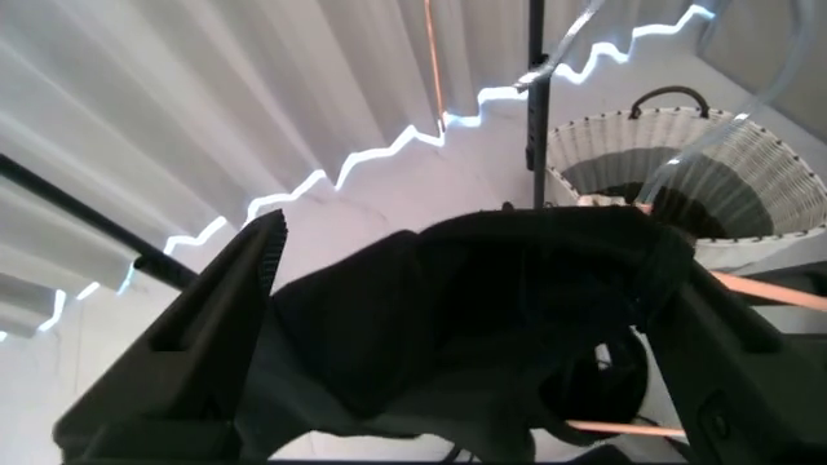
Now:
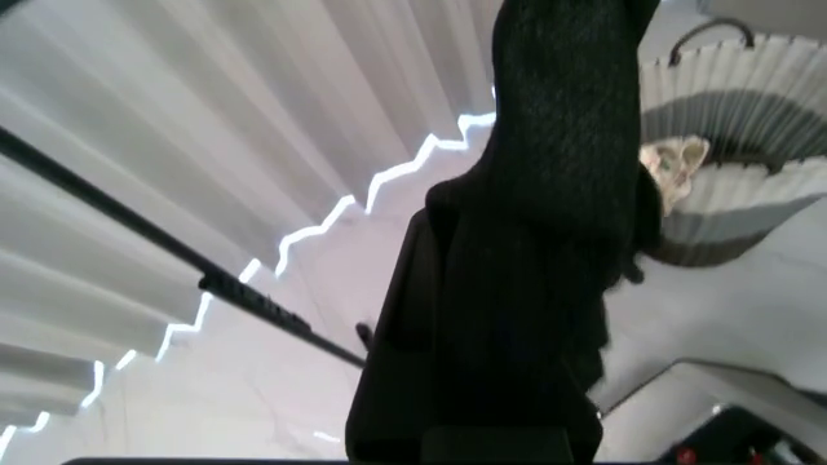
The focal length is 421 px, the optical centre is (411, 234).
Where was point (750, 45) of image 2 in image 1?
[704, 115]
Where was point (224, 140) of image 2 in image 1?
[200, 104]
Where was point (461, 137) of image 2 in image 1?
[439, 135]
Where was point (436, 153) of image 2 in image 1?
[413, 143]
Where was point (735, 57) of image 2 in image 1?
[691, 122]
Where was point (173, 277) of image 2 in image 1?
[140, 223]
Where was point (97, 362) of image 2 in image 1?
[59, 290]
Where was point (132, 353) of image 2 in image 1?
[95, 285]
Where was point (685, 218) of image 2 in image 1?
hidden
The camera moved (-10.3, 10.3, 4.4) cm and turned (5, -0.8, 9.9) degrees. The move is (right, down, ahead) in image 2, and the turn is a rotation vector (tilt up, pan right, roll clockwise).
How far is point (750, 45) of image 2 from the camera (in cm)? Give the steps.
In image 1: (704, 115)
Lens distortion: small
With the camera's turn undone = (704, 115) rotated by (-5, 0.8, -9.9) degrees = (684, 105)
Parallax in x = 684 - 750 = -66 px
Pixels from centre = 684 - 411 = 273 px
Depth = (focal length * move right - pixels from centre * move ahead) / parallax = (421 * (-10.3) - 273 * 4.4) / (-66) = (-4336.3 - 1201.2) / (-66) = -5537.5 / (-66) = 83.9 cm
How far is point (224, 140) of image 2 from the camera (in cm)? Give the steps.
In image 1: (200, 104)
Lens distortion: small
With the camera's turn undone = (200, 104) rotated by (-5, 0.8, -9.9) degrees = (196, 180)
Parallax in y = 180 - 140 = 40 px
Pixels from centre = 180 - 234 = -54 px
Depth = (focal length * move down - pixels from centre * move ahead) / parallax = (421 * 10.3 - (-54) * 4.4) / 40 = (4336.3 - (-237.6)) / 40 = 4573.9 / 40 = 114.3 cm
